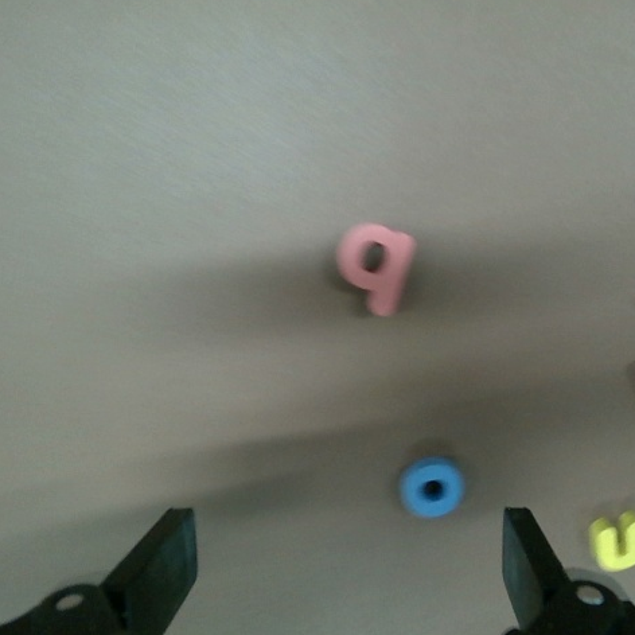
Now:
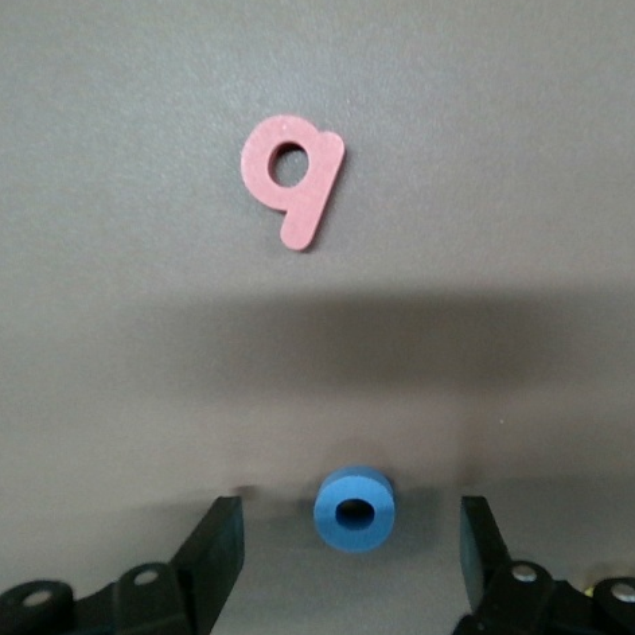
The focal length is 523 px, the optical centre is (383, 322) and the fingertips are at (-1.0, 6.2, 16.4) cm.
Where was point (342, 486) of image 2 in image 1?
[422, 473]
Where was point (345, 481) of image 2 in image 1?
[424, 469]
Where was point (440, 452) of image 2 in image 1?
[490, 446]
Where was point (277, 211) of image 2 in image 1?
[366, 290]
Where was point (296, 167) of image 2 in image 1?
[377, 256]
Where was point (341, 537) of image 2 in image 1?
[423, 507]
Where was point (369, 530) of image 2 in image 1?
[444, 501]
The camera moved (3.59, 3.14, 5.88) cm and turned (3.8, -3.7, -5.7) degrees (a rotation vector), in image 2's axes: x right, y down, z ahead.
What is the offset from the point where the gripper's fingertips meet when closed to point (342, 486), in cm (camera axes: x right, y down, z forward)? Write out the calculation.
Match in image 1: (422, 473)
Lens distortion: small
Corrected for the turn = (422, 473) rotated by (-3.8, 3.7, 5.7) degrees = (440, 517)
Disparity in x = 440 - 342 = 98 px
Pixels from centre = 440 - 383 = 57 px
Depth = (focal length * move right - pixels from centre * move ahead) / disparity = (523 * 3.59 - 57 * 5.88) / 98 = (1877.57 - 335.16) / 98 = 1542.41 / 98 = 15.7 cm
Right of the camera = (x - centre x) * depth / focal length = (342 - 383) * 15.7 / 523 = -1.2 cm
Down from the camera = (y - centre y) * depth / focal length = (486 - 322) * 15.7 / 523 = 4.9 cm
Offset = (right, down, depth) - fingertips = (-1.2, 4.9, 15.7) - (-1.0, 6.2, 16.4) = (-0.2, -1.3, -0.7) cm
Between the fingers? maybe
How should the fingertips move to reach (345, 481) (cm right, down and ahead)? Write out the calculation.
Match in image 1: (424, 469)
Lens distortion: small
Corrected for the turn = (424, 469) rotated by (-3.8, 3.7, 5.7) degrees = (442, 513)
Disparity in x = 442 - 345 = 97 px
Pixels from centre = 442 - 383 = 59 px
Depth = (focal length * move right - pixels from centre * move ahead) / disparity = (523 * 3.59 - 59 * 5.88) / 97 = (1877.57 - 346.92) / 97 = 1530.65 / 97 = 15.8 cm
Right of the camera = (x - centre x) * depth / focal length = (345 - 383) * 15.8 / 523 = -1.1 cm
Down from the camera = (y - centre y) * depth / focal length = (481 - 322) * 15.8 / 523 = 4.8 cm
Offset = (right, down, depth) - fingertips = (-1.1, 4.8, 15.8) - (-1.0, 6.2, 16.4) = (-0.1, -1.4, -0.6) cm
Between the fingers? maybe
